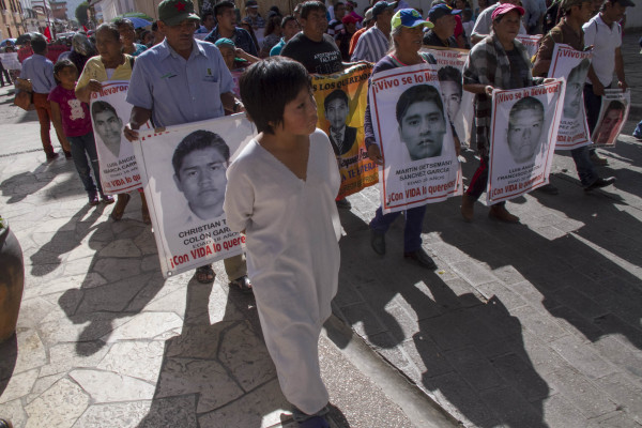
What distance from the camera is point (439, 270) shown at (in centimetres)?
402

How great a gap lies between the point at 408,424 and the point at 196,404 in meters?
1.15

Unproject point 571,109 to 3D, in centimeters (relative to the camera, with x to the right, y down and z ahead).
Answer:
(253, -105, 506)

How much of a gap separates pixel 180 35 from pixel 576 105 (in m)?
3.91

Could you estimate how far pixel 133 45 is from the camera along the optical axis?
603 cm

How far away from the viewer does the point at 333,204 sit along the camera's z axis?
7.86 feet

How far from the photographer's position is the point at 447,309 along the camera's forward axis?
3488 millimetres

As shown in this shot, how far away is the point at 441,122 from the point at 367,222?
145 centimetres

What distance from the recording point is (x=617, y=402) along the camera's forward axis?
2598 millimetres

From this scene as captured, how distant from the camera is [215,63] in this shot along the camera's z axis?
3707 millimetres

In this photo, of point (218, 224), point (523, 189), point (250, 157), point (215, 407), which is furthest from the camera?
point (523, 189)

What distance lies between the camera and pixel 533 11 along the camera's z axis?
10.0 m

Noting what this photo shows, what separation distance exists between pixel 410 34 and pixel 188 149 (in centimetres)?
179

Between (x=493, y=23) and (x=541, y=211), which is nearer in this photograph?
(x=493, y=23)

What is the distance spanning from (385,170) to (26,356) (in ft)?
9.11

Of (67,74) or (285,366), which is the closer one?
(285,366)

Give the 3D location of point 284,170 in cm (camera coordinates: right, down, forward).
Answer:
(-16, -19, 216)

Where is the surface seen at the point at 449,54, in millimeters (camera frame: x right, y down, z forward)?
(1498, -1858, 5824)

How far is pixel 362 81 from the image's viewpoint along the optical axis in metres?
4.70

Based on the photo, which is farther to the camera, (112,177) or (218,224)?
(112,177)

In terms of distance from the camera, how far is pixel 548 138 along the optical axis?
445cm

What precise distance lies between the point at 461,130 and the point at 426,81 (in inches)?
108

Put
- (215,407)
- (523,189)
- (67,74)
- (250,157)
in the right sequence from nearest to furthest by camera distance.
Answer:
(250,157) < (215,407) < (523,189) < (67,74)
